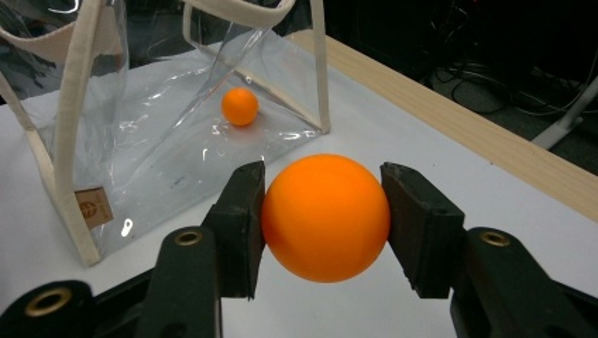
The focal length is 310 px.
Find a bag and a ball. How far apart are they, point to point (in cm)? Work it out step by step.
Bag: pixel (178, 140), depth ≈ 32.6 cm
Ball: pixel (325, 216), depth ≈ 8.0 cm
Offset in the image plane ≈ 14.1 cm
Depth offset = 32.6 - 8.0 = 24.6 cm
Straight-line distance = sqrt(offset in the image plane^2 + depth offset^2) = sqrt(14.1^2 + 24.6^2) = 28.4 cm
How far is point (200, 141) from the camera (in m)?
0.326
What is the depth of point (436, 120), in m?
0.390
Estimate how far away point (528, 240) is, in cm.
24.7
